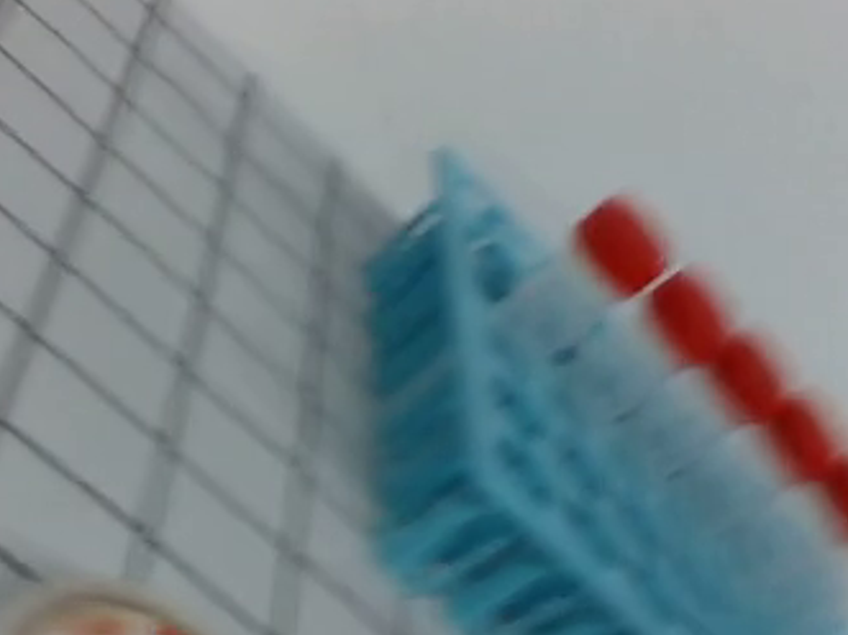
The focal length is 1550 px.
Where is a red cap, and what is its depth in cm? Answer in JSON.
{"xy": [626, 249], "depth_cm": 47.0}
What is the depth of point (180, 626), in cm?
33.1
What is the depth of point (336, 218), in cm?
60.1
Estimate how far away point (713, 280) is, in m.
0.683
